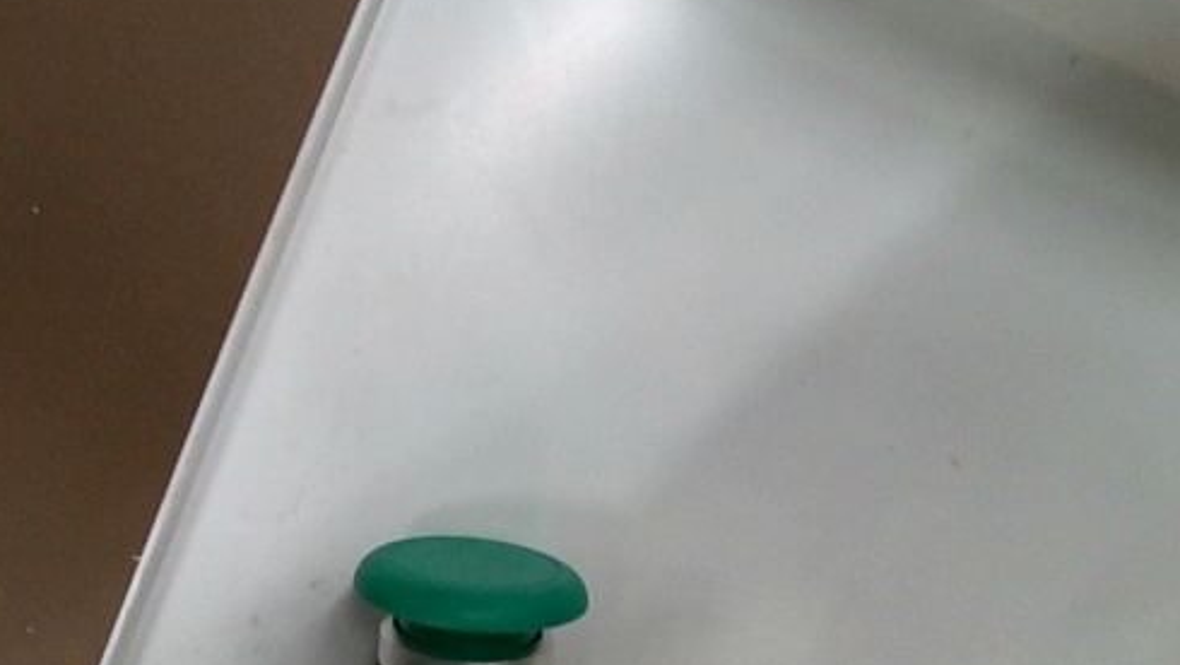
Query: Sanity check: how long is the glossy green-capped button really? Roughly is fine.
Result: 4 cm.
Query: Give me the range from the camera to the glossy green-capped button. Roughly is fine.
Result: 15 cm.
